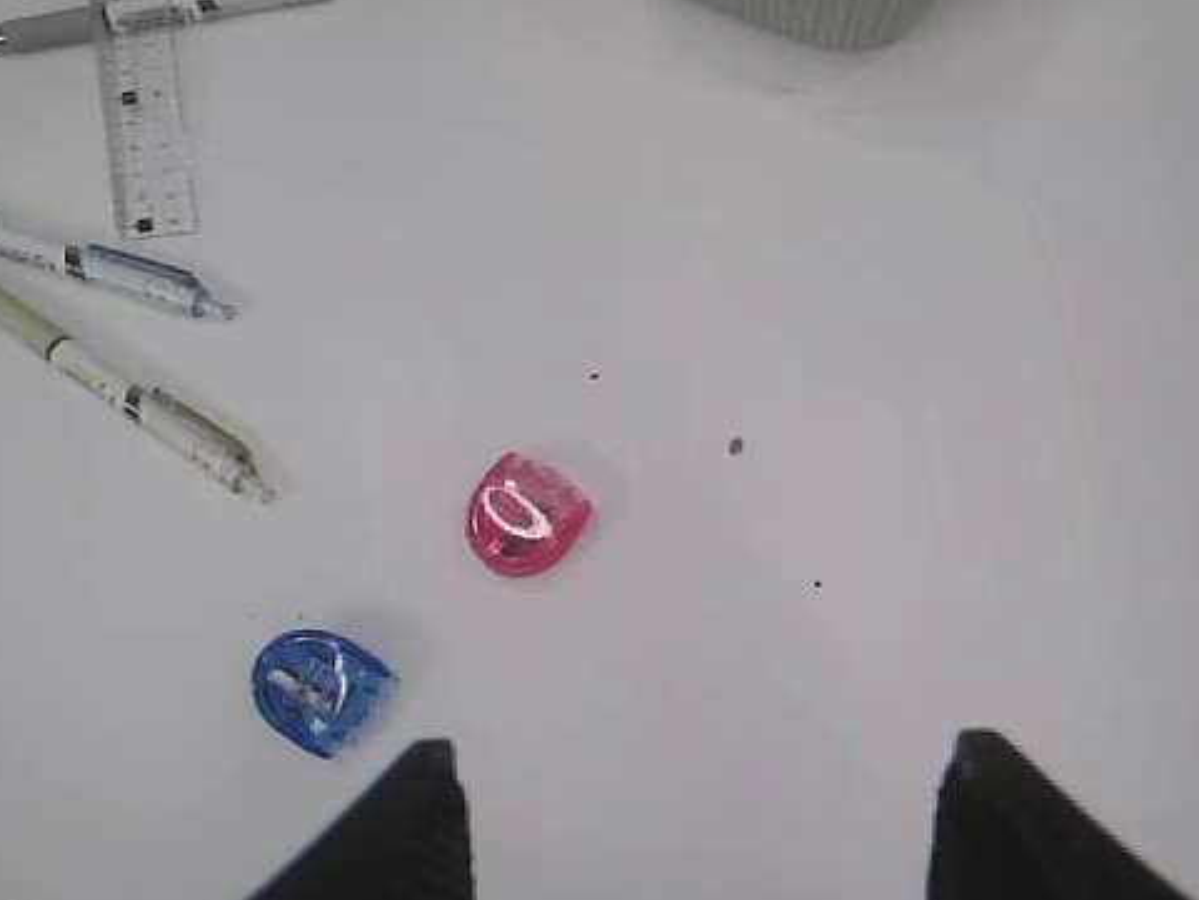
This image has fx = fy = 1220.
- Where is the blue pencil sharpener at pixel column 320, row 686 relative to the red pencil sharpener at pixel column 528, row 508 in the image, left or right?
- Left.
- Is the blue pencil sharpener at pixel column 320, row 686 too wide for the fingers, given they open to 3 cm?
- Yes.
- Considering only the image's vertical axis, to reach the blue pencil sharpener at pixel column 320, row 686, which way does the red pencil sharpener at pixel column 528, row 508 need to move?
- Down.
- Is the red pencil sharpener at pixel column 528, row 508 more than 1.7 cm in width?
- Yes.
